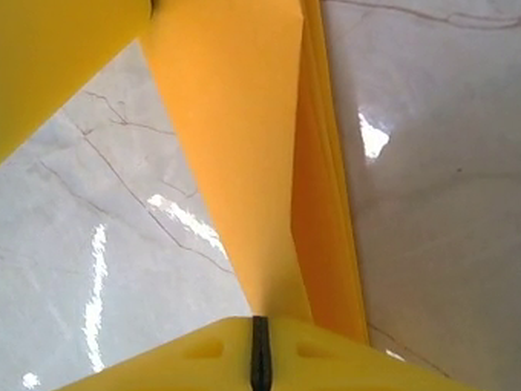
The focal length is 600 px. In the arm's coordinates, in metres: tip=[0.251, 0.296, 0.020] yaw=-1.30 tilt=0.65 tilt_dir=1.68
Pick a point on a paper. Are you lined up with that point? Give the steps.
Paper: at (213, 13)
Going straight down, the gripper lands at: (299, 312)
Error right in the picture ≈ -0.013 m
Error up in the picture ≈ 0.049 m
Picture right, in the arm's axes = (cos(yaw), sin(yaw)) = (cos(-1.30), sin(-1.30)) = (0.267, -0.964)
Picture up, in the arm's axes = (-sin(yaw), cos(yaw)) = (0.964, 0.267)
Move = error right · picture right + error up · picture up = -0.013 · (0.267, -0.964) + 0.049 · (0.964, 0.267) = (0.044, 0.026) m
New position = tip + move = (0.251, 0.296) + (0.044, 0.026) = (0.295, 0.322) m
Length of the move = √(0.044² + 0.026²) = 0.051 m
Lined up (within 0.02 m)? 0.051 ≥ 0.02, so no
